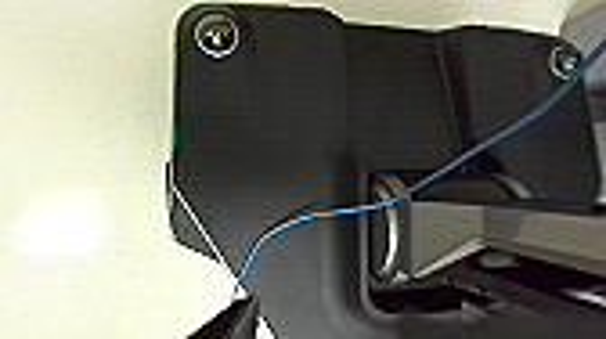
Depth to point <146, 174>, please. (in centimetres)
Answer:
Roughly 67 centimetres from the viewpoint.
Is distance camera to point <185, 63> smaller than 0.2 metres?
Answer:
No
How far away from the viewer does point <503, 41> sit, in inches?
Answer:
It's about 20 inches away.
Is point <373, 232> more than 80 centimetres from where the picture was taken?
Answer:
No
